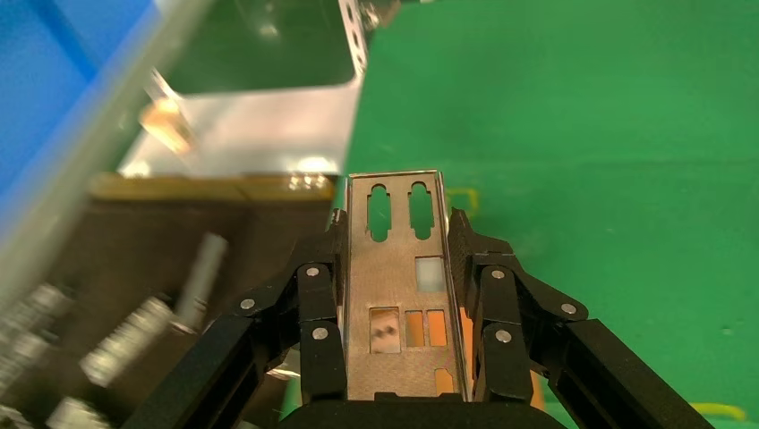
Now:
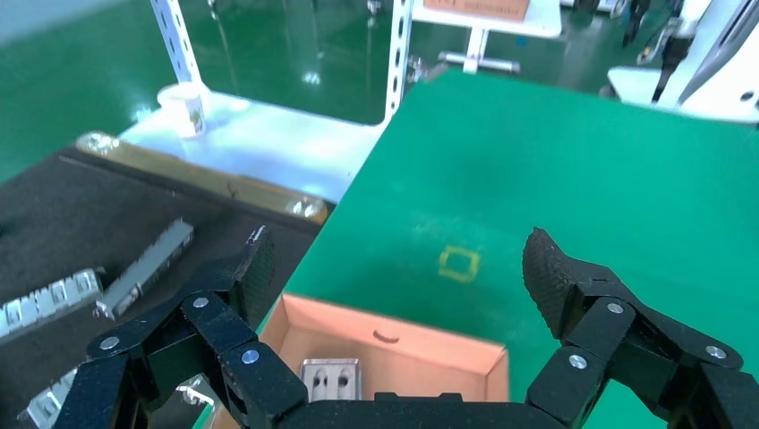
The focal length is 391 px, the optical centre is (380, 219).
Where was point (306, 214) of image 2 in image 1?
[315, 193]
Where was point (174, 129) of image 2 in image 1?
[168, 148]
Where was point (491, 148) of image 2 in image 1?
[463, 80]
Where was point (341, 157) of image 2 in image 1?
[327, 126]
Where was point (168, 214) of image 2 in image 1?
[197, 231]
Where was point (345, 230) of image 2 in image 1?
hidden
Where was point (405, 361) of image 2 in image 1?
hidden
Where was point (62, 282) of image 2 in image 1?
[135, 314]
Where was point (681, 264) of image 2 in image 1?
[659, 142]
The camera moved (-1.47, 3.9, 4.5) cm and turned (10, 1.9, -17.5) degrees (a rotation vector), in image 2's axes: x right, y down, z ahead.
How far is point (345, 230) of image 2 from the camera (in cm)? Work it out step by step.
In image 1: hidden, so can't triangulate
Estimated depth ≈ 43.9 cm
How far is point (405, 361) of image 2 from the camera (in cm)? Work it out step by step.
In image 1: hidden, so can't triangulate
Estimated depth ≈ 34.0 cm
